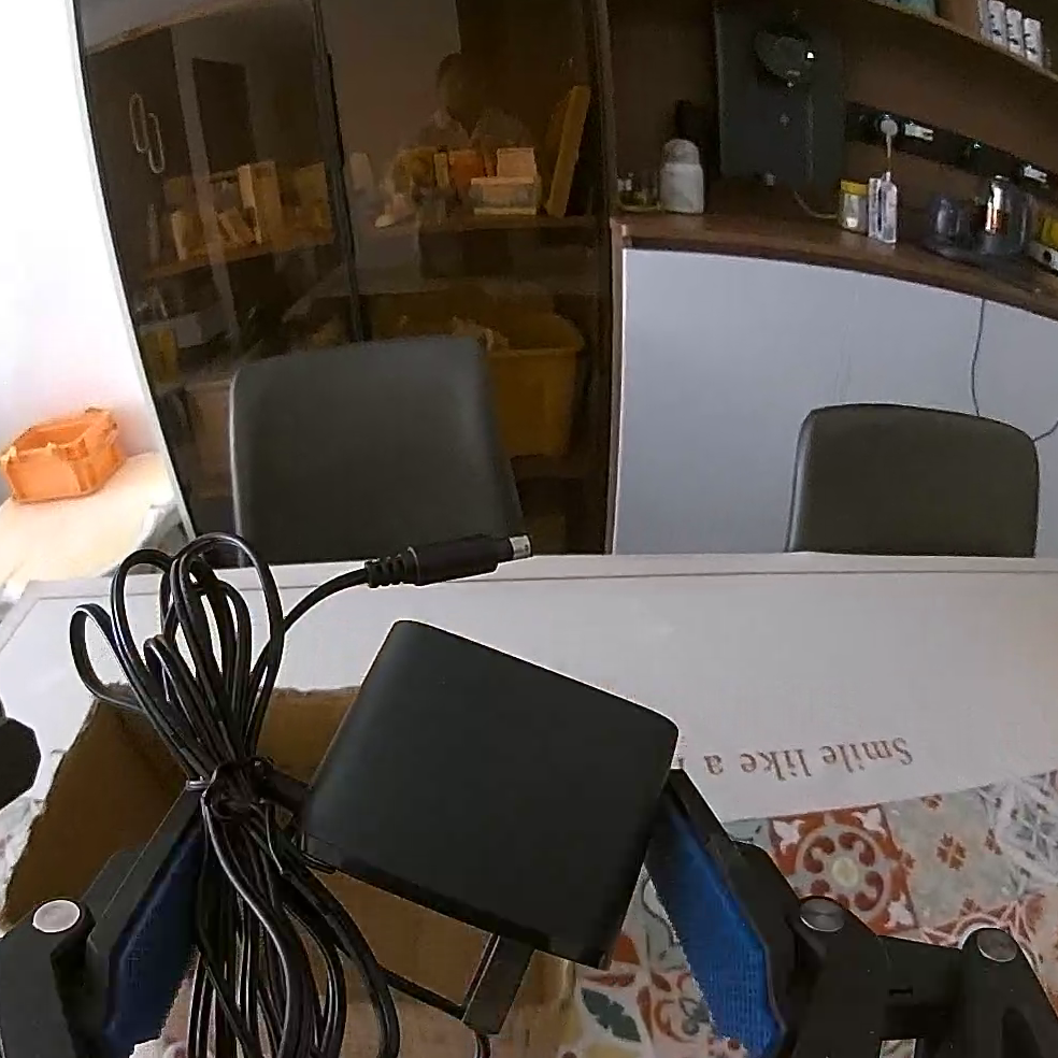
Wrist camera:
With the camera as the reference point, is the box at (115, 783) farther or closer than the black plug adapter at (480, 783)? farther
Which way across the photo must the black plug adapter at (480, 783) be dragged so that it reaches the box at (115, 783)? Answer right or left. left
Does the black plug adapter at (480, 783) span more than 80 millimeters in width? nope
